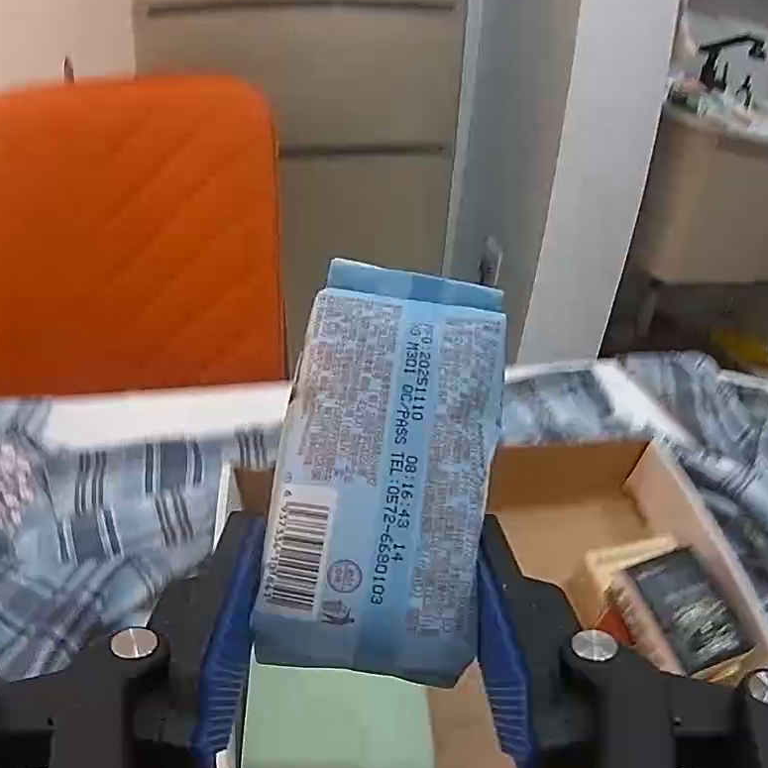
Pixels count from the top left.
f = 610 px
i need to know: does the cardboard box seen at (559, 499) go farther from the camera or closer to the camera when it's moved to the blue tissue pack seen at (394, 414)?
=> closer
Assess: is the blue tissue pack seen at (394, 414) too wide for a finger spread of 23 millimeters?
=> yep
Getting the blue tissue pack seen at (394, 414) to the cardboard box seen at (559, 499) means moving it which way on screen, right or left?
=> right
